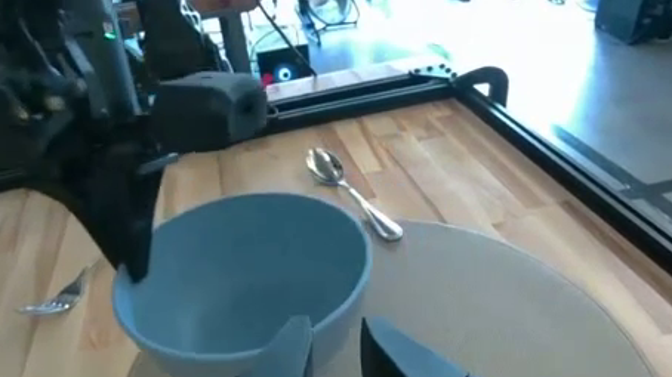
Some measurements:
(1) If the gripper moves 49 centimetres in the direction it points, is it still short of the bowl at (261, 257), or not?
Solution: no
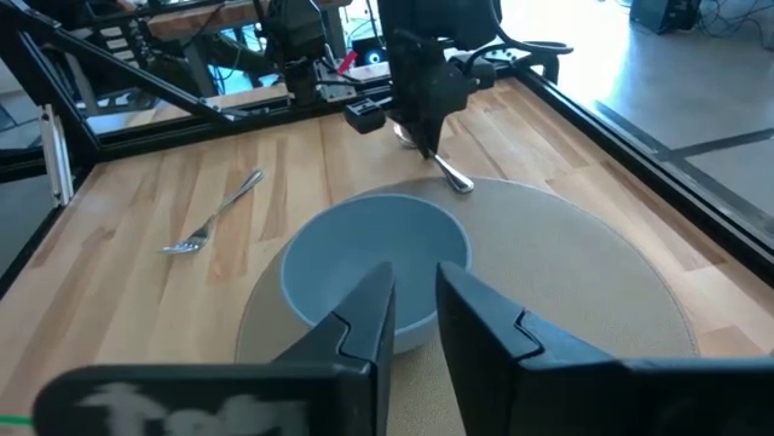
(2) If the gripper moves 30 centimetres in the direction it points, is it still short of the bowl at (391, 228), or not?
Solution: no
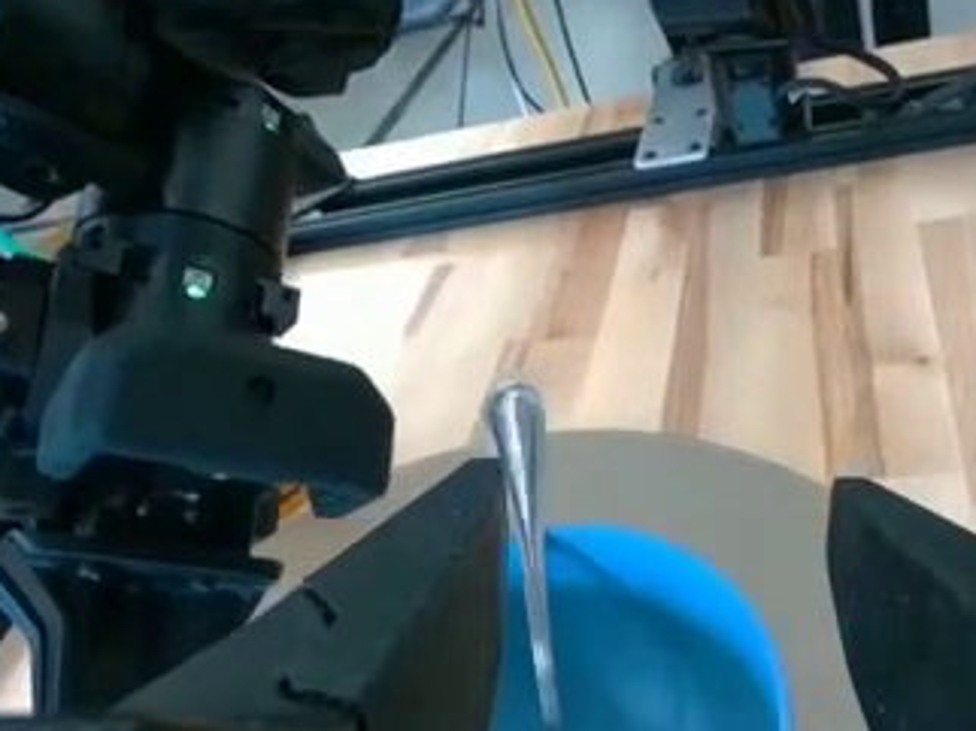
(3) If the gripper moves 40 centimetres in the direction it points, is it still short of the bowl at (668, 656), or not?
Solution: no
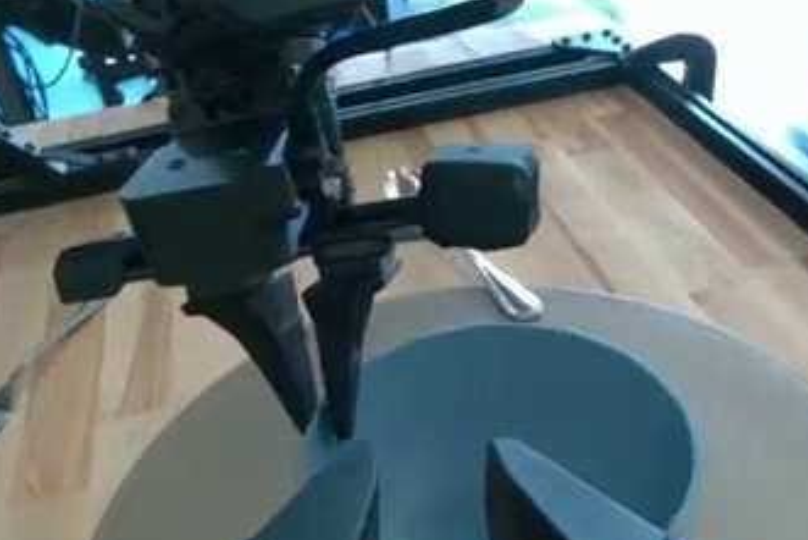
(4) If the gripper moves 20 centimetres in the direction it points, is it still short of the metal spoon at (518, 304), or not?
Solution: yes
